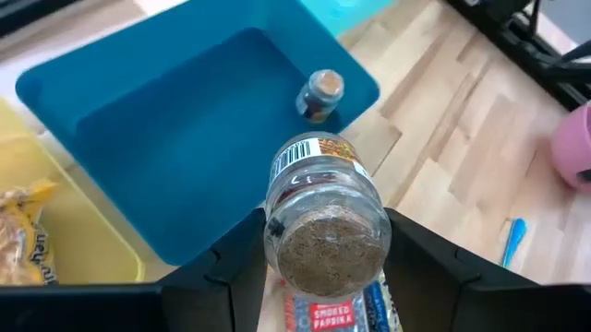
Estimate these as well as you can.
To set a block down between the yellow ramen packet located at (25, 253) and the spice jar located at (327, 227) in the image, which side of the spice jar located at (327, 227) should it go on, left or right?
(a) left
(b) right
Answer: a
To touch the yellow ramen packet located at (25, 253) and then the spice jar located at (327, 227), should the gripper travel to the left or right?
(a) right
(b) left
Answer: a
